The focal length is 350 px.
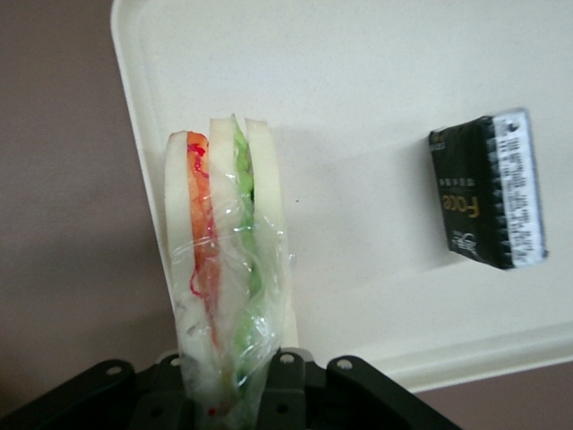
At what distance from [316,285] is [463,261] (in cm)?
9.4

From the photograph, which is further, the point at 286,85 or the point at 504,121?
the point at 286,85

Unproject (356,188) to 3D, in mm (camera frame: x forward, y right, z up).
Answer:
(209, 41, 19)

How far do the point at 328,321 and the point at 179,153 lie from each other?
0.138m

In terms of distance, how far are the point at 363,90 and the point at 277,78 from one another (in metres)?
0.051

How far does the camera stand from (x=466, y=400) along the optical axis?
229 mm

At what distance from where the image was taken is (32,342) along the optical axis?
8.34 inches

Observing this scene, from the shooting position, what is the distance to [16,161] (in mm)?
200

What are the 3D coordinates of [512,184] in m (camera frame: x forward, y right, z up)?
(0.155, 0.100, 0.016)

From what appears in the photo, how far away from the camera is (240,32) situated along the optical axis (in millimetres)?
196

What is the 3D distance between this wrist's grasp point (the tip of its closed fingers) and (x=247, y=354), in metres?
0.056

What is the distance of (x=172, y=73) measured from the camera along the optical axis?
0.646ft

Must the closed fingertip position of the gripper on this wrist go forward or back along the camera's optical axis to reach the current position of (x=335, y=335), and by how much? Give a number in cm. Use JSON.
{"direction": "forward", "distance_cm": 5.4}

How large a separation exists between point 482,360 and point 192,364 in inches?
7.91

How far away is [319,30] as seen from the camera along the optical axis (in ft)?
0.650

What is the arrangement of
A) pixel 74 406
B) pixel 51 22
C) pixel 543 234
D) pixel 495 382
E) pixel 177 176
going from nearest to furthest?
pixel 74 406
pixel 177 176
pixel 543 234
pixel 51 22
pixel 495 382

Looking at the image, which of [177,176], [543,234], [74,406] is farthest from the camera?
[543,234]

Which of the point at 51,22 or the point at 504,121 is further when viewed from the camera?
the point at 51,22

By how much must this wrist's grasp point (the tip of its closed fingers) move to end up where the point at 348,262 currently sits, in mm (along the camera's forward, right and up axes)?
(50, 49, 26)

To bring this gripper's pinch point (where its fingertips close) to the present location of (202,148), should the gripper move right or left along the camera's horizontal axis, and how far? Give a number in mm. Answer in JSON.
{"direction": "left", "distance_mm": 22}

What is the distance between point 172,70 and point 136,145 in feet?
0.157

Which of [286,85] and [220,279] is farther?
[286,85]

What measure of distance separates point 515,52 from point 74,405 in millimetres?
267

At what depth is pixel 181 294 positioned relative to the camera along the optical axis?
11.4 cm

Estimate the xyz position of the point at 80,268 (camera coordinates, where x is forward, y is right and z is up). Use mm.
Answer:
(209, -126, -29)

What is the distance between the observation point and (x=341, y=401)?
0.104 metres

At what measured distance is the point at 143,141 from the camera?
196 millimetres
